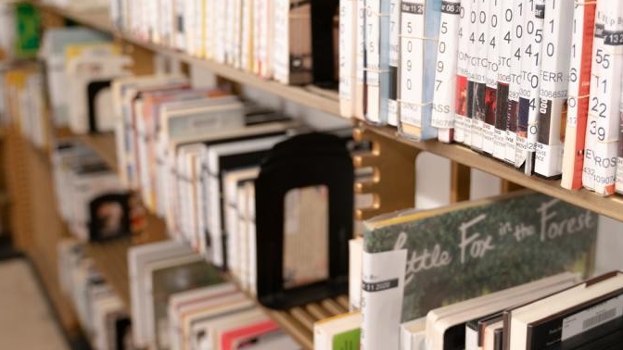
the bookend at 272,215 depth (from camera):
1.386 m.
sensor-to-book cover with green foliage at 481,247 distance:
1.163 m.
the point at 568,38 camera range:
0.903 m.
